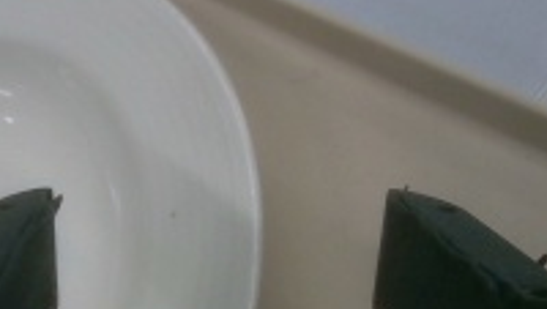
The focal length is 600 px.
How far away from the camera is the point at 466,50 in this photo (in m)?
0.189

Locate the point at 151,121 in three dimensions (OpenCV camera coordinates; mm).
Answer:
(-35, -9, 169)

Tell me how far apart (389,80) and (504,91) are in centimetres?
3.0

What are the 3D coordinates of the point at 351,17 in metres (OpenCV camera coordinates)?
(0.024, -0.043, 0.200)

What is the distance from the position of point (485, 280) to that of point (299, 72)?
0.390 ft

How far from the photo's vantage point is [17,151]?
0.624ft

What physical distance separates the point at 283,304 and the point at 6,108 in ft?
0.388

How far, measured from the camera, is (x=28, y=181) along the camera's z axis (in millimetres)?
185

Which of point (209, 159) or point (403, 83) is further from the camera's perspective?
point (403, 83)

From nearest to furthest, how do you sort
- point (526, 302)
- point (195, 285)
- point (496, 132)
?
point (526, 302) < point (195, 285) < point (496, 132)

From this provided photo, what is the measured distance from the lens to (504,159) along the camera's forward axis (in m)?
0.167

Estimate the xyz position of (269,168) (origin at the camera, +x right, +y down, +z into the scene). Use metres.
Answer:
(-0.002, 0.004, 0.176)

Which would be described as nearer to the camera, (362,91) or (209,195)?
(209,195)

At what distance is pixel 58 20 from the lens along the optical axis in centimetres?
18.5

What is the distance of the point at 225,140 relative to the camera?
0.158 meters

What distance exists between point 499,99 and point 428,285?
0.297ft

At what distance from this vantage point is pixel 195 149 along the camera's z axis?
0.527 ft

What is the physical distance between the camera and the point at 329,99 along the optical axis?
0.183m

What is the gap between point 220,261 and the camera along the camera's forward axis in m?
0.148

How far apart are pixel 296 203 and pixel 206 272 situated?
34 mm

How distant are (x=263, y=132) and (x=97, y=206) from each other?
5.6 centimetres

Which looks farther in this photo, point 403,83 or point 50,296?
point 403,83

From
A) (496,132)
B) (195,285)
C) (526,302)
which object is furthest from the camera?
(496,132)
